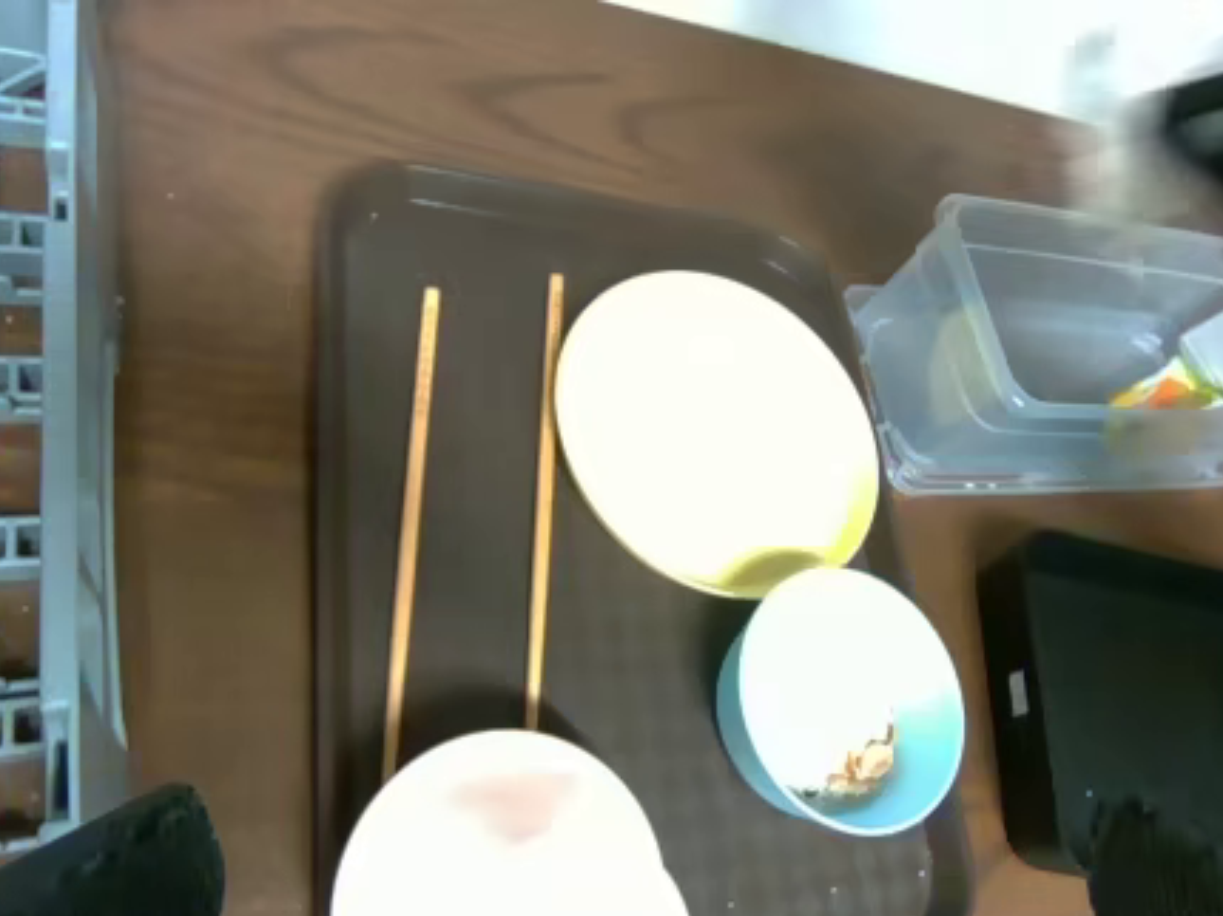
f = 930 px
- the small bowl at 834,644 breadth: 11.6 centimetres
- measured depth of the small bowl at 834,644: 46.3 centimetres
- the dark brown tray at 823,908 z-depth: 42.1 centimetres
